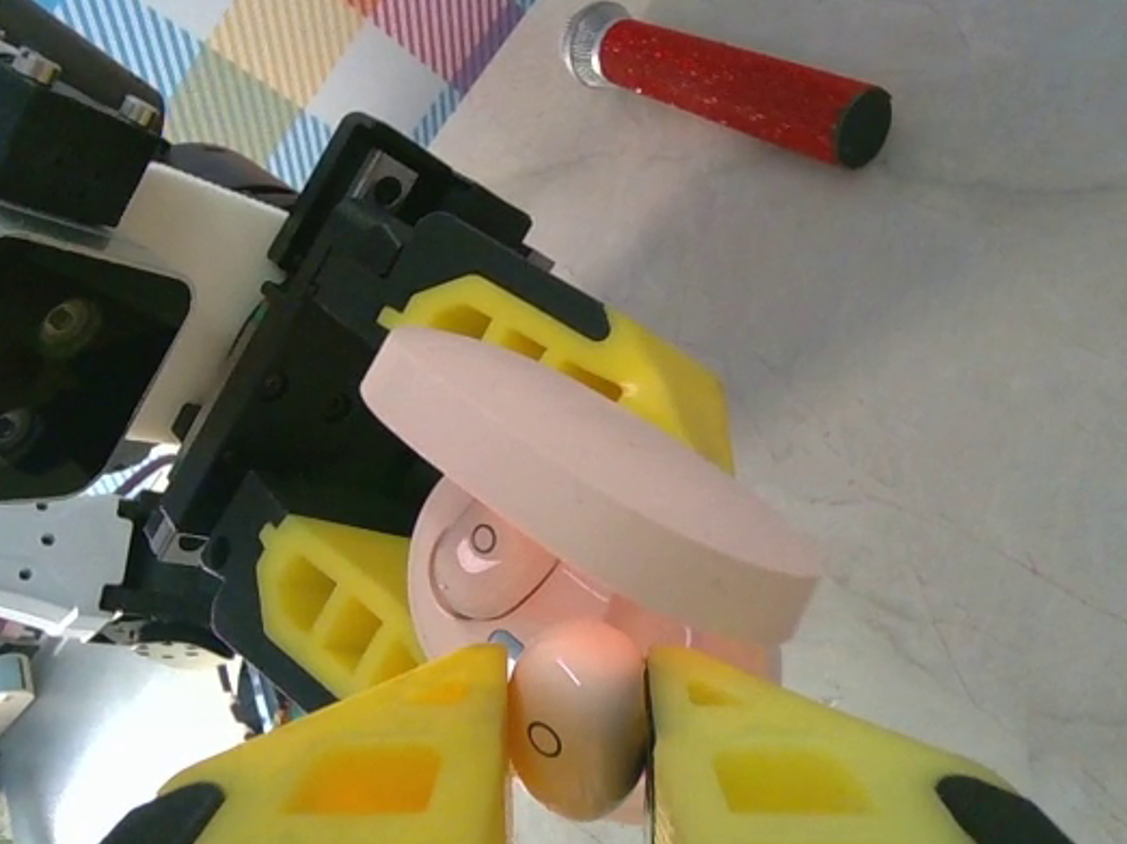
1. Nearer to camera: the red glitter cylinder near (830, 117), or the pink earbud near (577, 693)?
The pink earbud
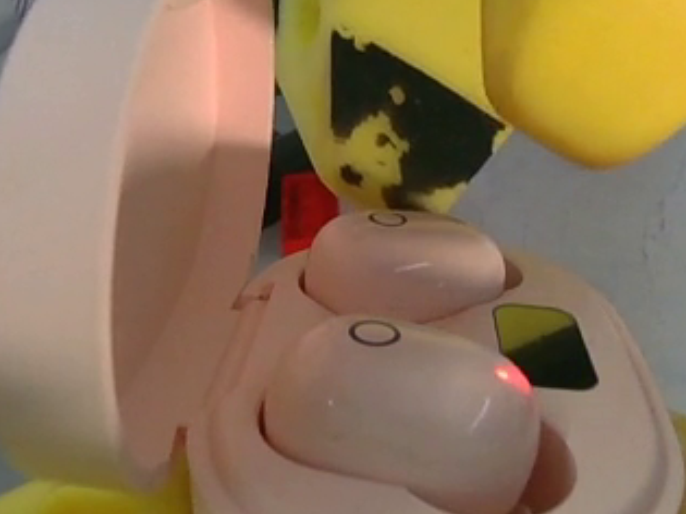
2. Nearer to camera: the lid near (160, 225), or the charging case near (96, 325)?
The charging case
